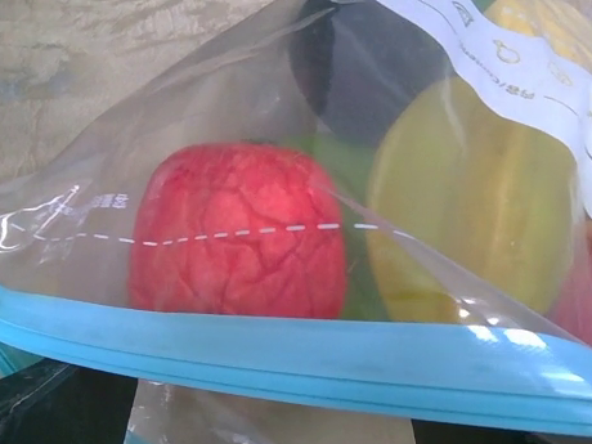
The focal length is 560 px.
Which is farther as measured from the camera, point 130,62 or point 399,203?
point 130,62

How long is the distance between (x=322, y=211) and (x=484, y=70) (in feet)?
0.197

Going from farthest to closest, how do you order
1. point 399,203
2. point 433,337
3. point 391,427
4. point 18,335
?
1. point 391,427
2. point 399,203
3. point 18,335
4. point 433,337

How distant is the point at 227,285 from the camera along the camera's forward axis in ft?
0.377

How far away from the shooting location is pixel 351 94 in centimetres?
13.9

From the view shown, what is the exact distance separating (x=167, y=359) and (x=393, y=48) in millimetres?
96

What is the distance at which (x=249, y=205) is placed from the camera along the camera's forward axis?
121 millimetres

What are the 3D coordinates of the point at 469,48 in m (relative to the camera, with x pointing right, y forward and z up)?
(0.045, 0.145, 0.045)

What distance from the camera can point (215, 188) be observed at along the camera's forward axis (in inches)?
4.96

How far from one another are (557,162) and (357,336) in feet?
0.288

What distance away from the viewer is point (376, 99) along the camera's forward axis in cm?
13.8

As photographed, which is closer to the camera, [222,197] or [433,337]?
[433,337]

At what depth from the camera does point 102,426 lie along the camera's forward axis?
4.64 inches

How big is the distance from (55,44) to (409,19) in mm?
157

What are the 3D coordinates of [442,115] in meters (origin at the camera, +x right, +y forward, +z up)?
(0.036, 0.136, 0.026)

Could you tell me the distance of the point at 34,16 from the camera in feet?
0.766

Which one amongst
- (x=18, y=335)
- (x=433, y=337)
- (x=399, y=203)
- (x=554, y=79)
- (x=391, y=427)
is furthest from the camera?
(x=391, y=427)

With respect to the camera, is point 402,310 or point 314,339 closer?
point 314,339

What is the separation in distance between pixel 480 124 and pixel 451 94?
1.0cm

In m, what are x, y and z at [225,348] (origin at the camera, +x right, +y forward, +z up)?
(-0.011, 0.087, -0.020)

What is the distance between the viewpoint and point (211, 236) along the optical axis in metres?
0.120

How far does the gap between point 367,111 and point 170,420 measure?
0.131 m

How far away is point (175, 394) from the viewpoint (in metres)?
0.200
